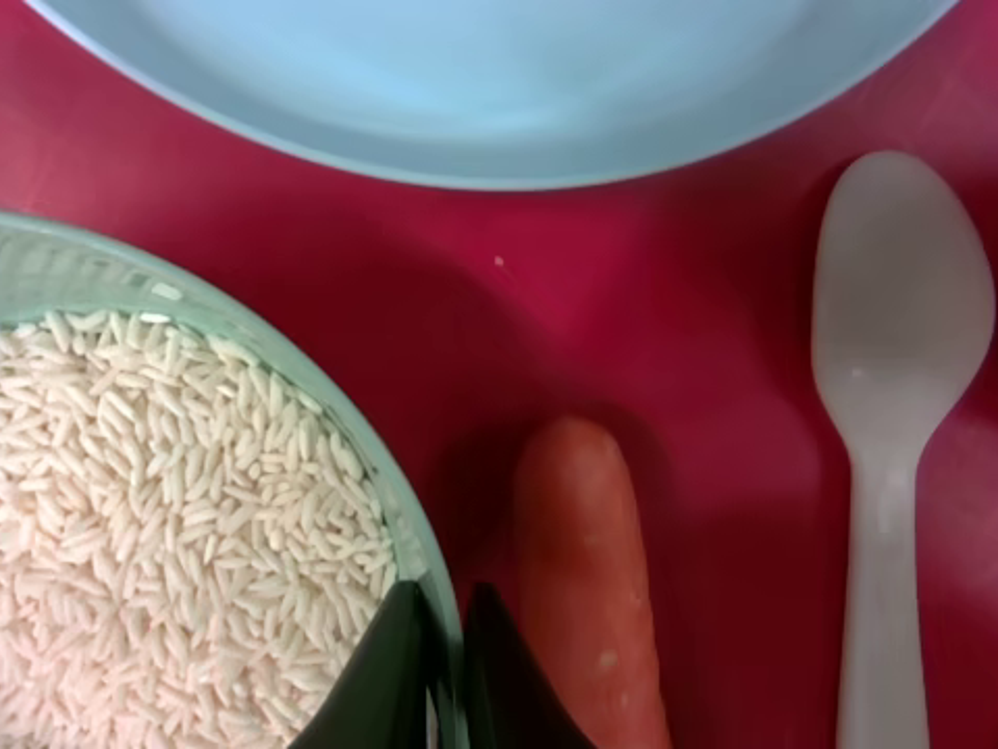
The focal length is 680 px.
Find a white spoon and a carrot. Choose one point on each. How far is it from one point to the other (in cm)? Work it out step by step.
White spoon: at (905, 300), depth ≈ 11.9 cm
Carrot: at (587, 621), depth ≈ 11.1 cm
Offset in the image plane ≈ 7.9 cm
Depth offset = 11.9 − 11.1 = 0.8 cm
Distance = √(offset in the image plane² + depth offset²) = √(7.9² + 0.8²) = 7.9 cm
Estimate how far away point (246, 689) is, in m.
0.107
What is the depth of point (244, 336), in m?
0.100
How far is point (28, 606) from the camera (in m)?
0.106
